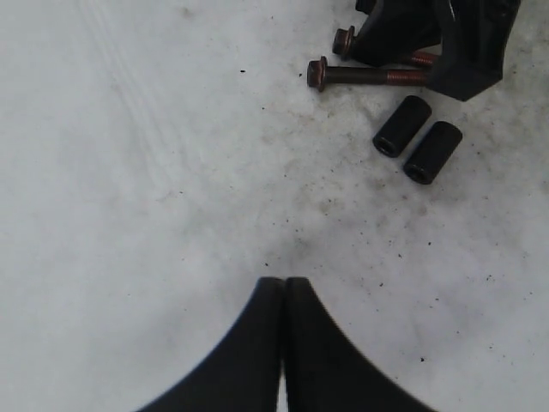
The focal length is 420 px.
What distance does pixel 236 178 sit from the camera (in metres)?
0.247

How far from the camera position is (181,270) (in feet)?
0.769

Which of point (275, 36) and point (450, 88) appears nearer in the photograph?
point (450, 88)

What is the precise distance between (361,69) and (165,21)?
12.7 centimetres

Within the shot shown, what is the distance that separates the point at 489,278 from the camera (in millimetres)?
234

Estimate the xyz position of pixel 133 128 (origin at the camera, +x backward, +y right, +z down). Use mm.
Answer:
(-254, -85, -35)

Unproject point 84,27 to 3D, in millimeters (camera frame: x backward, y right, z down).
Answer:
(-270, -121, -102)

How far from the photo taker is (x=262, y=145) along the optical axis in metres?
0.252

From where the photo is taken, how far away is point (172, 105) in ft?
0.846

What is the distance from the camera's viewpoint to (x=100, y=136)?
0.830 ft

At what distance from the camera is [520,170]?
0.248 meters

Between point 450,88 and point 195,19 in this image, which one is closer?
point 450,88

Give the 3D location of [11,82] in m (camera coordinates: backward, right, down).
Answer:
(-0.262, -0.161, -0.064)

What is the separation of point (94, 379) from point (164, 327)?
0.140ft

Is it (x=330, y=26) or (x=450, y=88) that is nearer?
(x=450, y=88)

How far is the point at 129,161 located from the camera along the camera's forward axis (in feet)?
0.818

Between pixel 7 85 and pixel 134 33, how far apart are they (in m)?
0.083

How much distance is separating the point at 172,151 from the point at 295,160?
0.073 m

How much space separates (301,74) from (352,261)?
0.118m

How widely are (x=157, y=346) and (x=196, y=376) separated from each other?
0.172 metres

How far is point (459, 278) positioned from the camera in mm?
234
